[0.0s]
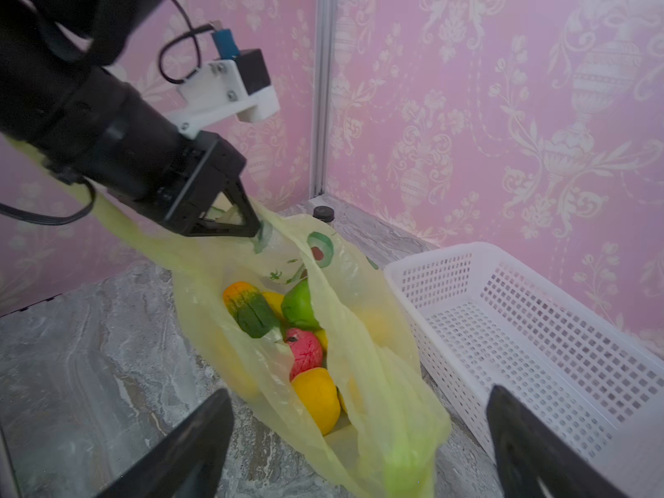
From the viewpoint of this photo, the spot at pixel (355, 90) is 0.73m away.
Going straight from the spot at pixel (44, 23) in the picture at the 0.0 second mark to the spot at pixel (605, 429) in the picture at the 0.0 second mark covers 0.63m.
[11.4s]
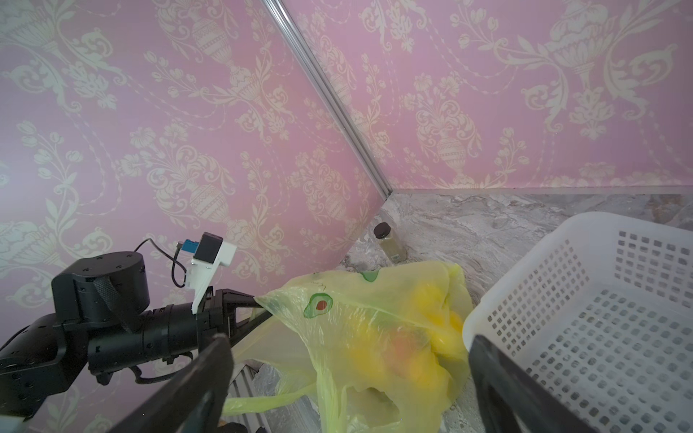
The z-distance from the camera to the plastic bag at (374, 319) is 0.35m.
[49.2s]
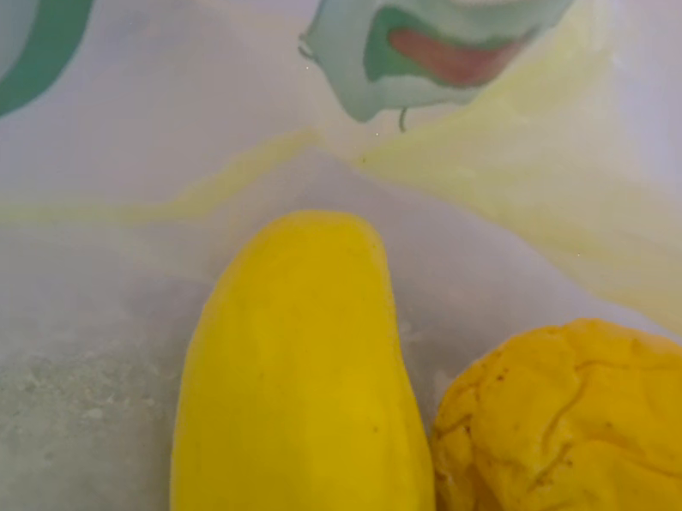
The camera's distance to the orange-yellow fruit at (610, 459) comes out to 0.11m.
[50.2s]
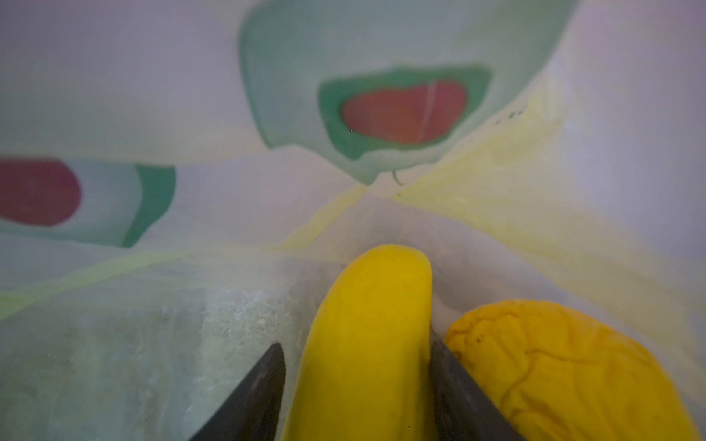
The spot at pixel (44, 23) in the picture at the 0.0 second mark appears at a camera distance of 0.14m.
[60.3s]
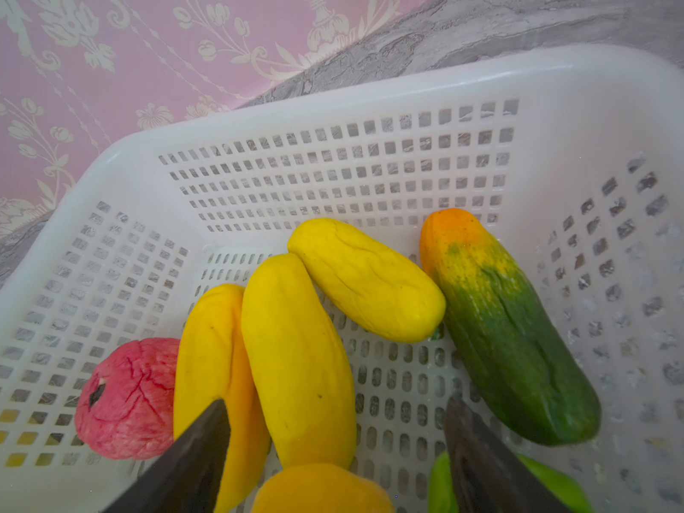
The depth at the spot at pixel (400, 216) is 0.22m.
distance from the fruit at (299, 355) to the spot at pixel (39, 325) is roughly 0.19m
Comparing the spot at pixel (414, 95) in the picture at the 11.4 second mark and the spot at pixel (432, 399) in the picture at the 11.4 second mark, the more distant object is the spot at pixel (414, 95) in the picture at the 11.4 second mark.
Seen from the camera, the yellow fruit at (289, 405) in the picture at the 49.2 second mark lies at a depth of 0.11m.
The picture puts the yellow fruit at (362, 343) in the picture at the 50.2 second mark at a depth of 0.09m.
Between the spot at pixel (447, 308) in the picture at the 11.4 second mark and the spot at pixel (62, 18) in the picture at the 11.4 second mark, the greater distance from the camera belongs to the spot at pixel (62, 18) in the picture at the 11.4 second mark.
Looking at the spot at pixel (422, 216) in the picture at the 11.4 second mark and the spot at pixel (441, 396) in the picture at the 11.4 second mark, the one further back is the spot at pixel (422, 216) in the picture at the 11.4 second mark.
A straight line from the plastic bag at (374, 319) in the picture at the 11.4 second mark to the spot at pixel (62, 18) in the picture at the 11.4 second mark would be 0.78m long.
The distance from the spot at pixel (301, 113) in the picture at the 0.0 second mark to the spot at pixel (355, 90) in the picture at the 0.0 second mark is 0.16m.
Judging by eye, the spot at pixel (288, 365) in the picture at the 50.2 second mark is 0.13m from the camera.
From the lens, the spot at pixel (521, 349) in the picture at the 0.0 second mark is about 0.45m away.
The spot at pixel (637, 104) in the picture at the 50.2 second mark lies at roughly 0.21m from the camera.
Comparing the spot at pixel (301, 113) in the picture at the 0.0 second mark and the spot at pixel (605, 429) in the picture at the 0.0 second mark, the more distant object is the spot at pixel (301, 113) in the picture at the 0.0 second mark.
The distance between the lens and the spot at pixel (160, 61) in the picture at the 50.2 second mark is 0.23m.
